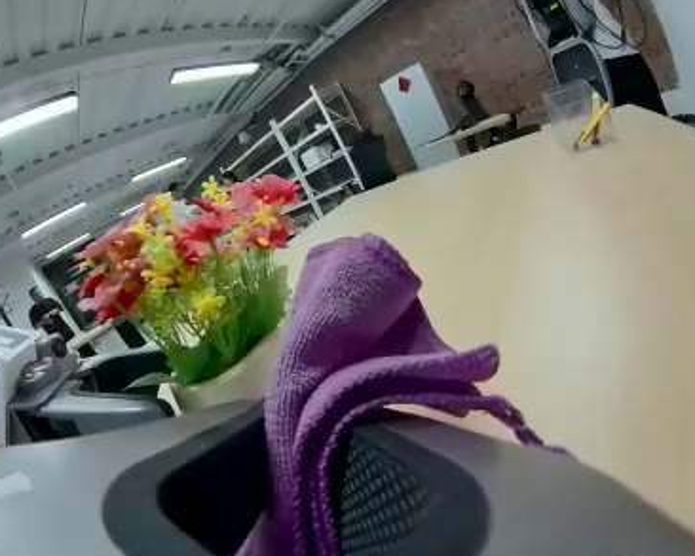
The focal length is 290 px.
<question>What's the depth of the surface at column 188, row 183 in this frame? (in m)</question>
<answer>4.979 metres</answer>
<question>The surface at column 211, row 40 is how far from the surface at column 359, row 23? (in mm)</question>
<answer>2105 millimetres</answer>
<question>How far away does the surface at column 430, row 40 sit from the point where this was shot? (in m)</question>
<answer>2.952 metres</answer>
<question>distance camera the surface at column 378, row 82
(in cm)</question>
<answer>358.7 centimetres</answer>
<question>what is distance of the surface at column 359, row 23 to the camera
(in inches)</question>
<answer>125.2 inches</answer>
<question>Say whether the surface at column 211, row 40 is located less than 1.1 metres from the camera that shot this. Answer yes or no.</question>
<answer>no</answer>
